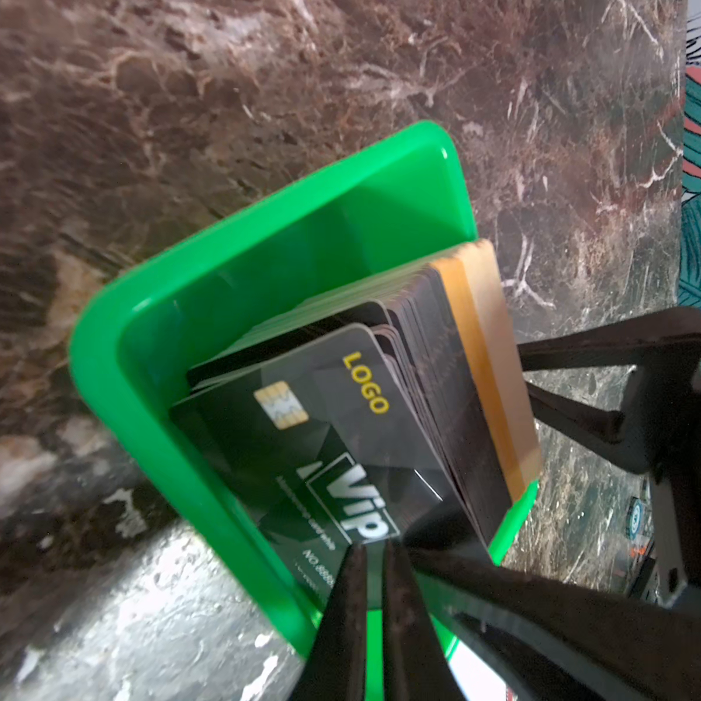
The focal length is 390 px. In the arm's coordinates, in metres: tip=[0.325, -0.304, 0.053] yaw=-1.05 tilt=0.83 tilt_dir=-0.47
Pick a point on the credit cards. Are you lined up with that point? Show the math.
Credit cards: pixel (325, 419)
Going straight down, the gripper lands at: (331, 542)
Gap right in the picture ≈ -0.009 m
Gap up in the picture ≈ 0.034 m
Picture right, in the arm's axes = (cos(yaw), sin(yaw)) = (cos(-1.05), sin(-1.05)) = (0.498, -0.867)
Picture up, in the arm's axes = (-sin(yaw), cos(yaw)) = (0.867, 0.498)
Move = gap right · picture right + gap up · picture up = -0.009 · (0.498, -0.867) + 0.034 · (0.867, 0.498) = (0.025, 0.025) m
Target = tip + move = (0.325, -0.304) + (0.025, 0.025) = (0.350, -0.279) m
Length of the move = √(0.025² + 0.025²) = 0.035 m
Lined up (within 0.02 m)? 0.035 ≥ 0.02, so no
